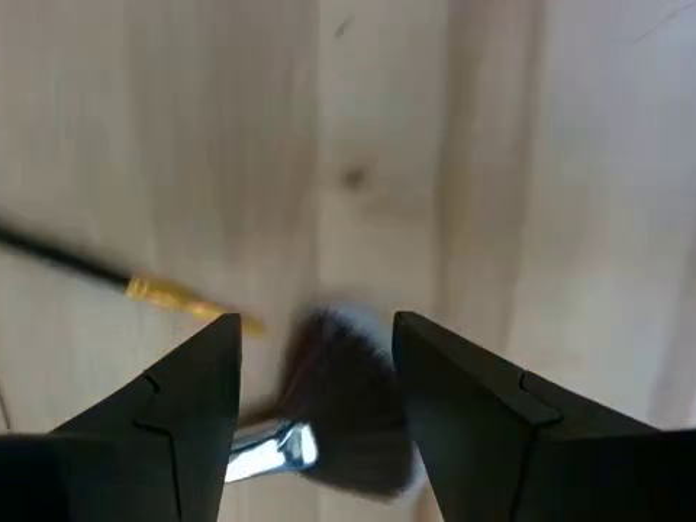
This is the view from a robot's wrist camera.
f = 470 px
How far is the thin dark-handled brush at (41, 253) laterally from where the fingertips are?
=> Left by 7.3 centimeters.
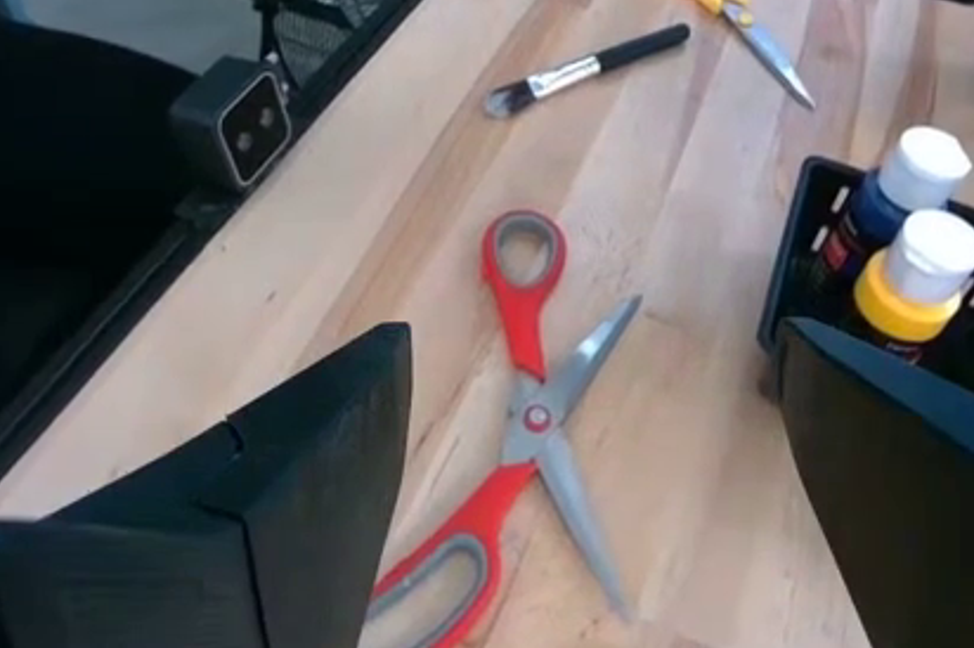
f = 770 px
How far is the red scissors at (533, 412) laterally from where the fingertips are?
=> Left by 1.3 centimeters.
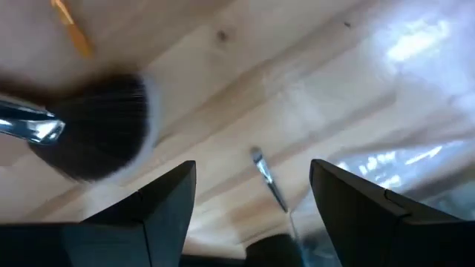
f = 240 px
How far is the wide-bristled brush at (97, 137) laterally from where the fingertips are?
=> Left by 7.1 centimeters.
